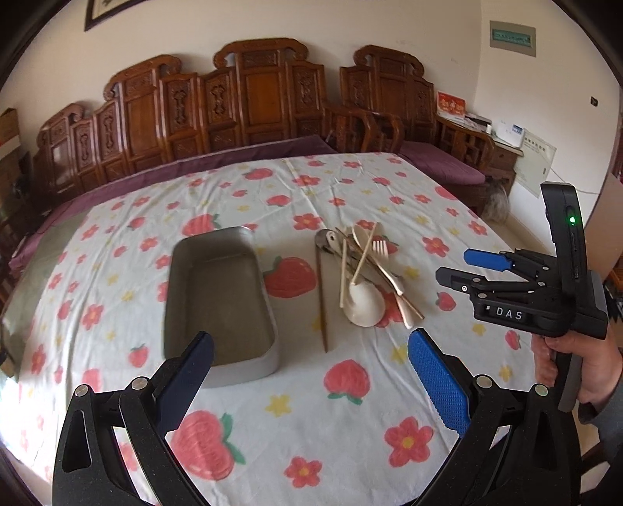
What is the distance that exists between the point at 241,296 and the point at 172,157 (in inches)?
47.10

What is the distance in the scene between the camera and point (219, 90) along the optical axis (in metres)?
0.958

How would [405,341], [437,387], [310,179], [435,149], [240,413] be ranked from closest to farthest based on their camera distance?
[437,387]
[240,413]
[405,341]
[310,179]
[435,149]

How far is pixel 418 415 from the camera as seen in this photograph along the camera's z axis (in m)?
0.201

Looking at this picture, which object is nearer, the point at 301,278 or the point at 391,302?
the point at 391,302

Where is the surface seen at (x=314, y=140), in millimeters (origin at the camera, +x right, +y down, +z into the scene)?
(17, -658, 1149)

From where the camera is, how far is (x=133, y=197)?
545 millimetres

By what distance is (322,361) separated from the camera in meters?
0.251

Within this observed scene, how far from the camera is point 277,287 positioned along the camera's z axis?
1.076ft

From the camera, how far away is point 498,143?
1.031 m

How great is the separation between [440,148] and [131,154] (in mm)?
1939

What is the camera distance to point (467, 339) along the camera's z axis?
0.262m

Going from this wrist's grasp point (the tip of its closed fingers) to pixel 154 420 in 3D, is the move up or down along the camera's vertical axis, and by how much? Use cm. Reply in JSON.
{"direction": "down", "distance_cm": 1.7}

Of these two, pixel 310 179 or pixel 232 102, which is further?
pixel 232 102

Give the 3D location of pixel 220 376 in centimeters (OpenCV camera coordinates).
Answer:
(-8.8, 10.9, 20.3)

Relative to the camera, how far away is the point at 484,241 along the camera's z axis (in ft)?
1.365

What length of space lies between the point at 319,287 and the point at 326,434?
0.191m

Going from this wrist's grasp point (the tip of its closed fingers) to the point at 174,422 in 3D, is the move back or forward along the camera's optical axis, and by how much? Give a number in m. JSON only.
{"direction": "back", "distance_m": 0.067}

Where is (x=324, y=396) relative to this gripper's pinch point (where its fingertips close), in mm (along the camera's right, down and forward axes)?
(14, 102, 92)

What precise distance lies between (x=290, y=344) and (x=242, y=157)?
993 millimetres

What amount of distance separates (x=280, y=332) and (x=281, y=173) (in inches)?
17.82

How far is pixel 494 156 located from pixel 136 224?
1.590m

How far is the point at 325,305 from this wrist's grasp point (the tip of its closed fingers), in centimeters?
17.8

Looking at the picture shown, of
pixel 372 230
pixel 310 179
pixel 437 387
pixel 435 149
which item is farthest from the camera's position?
pixel 435 149

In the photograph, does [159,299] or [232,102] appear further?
[232,102]

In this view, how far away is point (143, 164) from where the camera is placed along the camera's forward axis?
3.360 feet

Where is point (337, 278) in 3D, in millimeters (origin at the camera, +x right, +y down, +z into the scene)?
(38, 20, 340)
